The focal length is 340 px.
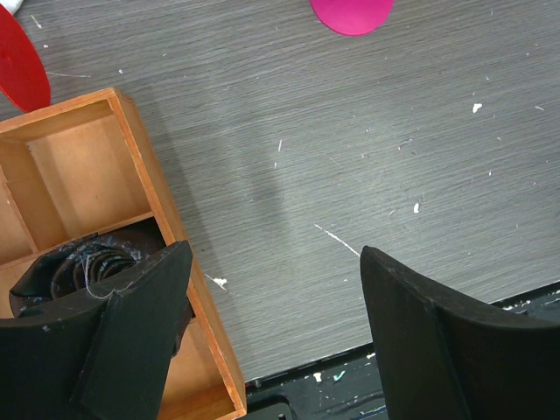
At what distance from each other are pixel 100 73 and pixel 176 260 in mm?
211

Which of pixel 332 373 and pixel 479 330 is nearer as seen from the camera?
pixel 479 330

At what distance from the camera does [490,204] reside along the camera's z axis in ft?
1.06

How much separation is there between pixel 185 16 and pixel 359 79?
0.15 metres

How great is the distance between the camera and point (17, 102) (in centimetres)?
21.1

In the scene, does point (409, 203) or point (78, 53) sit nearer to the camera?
point (78, 53)

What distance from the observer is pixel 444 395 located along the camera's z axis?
0.07 meters

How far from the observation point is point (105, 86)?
0.872 ft

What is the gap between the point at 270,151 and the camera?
0.29m

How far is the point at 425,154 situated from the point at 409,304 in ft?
0.81

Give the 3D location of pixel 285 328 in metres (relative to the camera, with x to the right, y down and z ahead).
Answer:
(0.005, 0.107, 0.312)

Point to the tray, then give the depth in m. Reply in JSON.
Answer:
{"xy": [79, 167], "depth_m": 0.267}

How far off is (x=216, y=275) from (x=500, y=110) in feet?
0.98

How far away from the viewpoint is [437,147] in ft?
1.01

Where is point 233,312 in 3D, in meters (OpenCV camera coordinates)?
(-0.042, 0.090, 0.303)

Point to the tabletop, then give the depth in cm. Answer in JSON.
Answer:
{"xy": [350, 157], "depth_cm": 30.0}

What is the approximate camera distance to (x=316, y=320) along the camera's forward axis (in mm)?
315

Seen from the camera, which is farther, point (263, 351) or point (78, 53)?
point (263, 351)

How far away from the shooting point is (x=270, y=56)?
0.28 m
